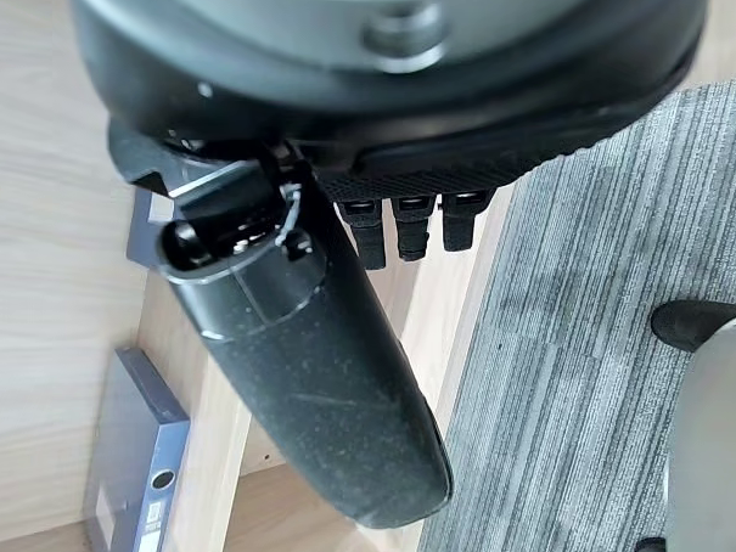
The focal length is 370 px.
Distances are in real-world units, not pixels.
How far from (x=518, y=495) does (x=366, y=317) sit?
72.5cm

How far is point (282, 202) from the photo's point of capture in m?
0.06

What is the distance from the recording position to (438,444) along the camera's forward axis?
89 millimetres

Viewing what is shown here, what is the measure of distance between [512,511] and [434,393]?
23.7cm

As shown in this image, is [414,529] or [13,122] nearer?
[13,122]

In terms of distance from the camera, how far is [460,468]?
702 mm

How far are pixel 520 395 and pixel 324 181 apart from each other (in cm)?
68.0

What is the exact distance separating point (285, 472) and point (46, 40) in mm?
824

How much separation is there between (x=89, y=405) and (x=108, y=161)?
36.8 cm

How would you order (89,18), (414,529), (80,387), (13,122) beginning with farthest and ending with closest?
(414,529), (80,387), (13,122), (89,18)

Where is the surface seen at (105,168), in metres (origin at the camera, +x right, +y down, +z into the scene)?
(-0.363, -0.148, 0.509)

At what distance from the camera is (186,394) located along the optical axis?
1.475 feet

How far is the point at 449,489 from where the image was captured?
0.298 feet

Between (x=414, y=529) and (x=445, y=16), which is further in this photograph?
(x=414, y=529)

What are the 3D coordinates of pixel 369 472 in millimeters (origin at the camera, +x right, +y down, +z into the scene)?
(0, 41, 76)

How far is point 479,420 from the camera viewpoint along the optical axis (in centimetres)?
68.9

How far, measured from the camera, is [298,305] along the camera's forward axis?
0.06 metres

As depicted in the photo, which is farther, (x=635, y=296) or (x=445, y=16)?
(x=635, y=296)

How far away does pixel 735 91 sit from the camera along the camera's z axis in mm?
507

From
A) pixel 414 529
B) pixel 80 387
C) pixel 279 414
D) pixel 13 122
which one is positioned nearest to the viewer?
pixel 279 414

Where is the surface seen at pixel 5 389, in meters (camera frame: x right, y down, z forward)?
(-0.487, 0.153, 0.478)

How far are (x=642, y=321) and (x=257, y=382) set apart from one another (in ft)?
2.12

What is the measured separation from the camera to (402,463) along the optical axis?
77mm
